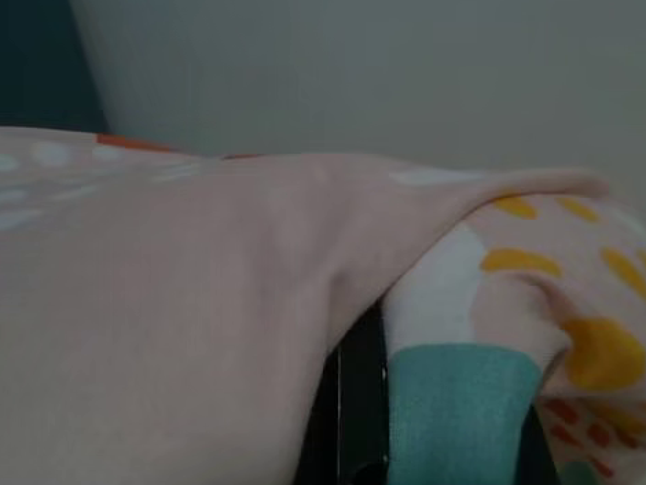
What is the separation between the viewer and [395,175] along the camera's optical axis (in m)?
0.103

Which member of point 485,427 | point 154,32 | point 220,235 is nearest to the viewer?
point 485,427

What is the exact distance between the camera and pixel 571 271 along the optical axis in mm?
81

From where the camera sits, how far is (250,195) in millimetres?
98

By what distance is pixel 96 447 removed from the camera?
65 mm

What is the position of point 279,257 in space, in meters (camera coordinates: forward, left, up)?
(0.082, 0.006, -0.002)

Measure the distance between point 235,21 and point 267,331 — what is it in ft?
2.849

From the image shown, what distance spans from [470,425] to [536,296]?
23mm

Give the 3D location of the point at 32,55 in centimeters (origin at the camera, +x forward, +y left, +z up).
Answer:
(88.3, 45.9, 29.6)

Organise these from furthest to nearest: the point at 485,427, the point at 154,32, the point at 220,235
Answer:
1. the point at 154,32
2. the point at 220,235
3. the point at 485,427

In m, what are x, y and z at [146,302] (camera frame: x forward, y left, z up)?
(0.074, 0.023, -0.008)

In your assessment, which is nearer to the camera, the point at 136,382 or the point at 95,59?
the point at 136,382

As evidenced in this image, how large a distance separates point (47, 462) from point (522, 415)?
0.054 metres

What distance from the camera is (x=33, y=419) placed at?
67 mm

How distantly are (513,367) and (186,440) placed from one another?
39mm

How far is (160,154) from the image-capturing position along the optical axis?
0.529 ft

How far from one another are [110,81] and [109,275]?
3.438 ft

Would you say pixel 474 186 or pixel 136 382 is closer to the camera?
pixel 136 382

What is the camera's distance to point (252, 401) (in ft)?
0.217

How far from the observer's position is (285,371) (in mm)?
68

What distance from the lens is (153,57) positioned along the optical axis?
95.0cm

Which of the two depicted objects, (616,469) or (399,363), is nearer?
(399,363)
